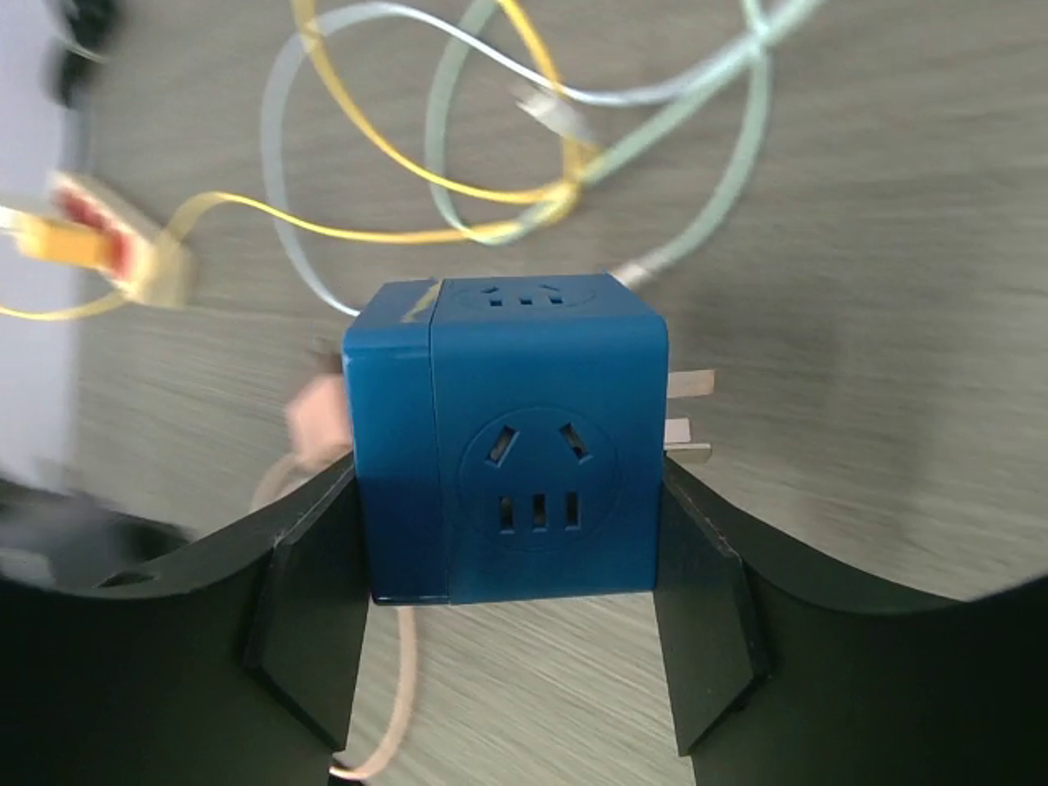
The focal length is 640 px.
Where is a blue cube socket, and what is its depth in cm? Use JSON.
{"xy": [508, 397], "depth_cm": 11.4}
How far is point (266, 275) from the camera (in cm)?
38.6
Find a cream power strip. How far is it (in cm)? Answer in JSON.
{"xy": [151, 279], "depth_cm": 44.1}
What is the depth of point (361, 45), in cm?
32.5
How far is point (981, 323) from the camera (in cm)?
15.6
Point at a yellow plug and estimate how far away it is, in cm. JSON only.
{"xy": [45, 238], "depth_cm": 44.9}
